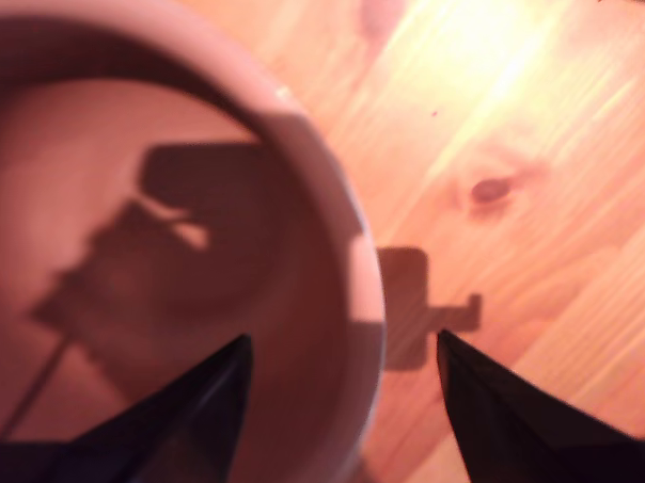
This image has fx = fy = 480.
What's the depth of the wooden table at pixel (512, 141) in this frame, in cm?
21.7 cm
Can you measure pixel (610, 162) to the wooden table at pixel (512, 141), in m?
0.044 m
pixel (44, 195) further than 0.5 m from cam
no
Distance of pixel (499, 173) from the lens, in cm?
22.1 cm
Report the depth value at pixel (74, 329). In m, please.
0.227 m
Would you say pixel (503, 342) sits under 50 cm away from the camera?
yes
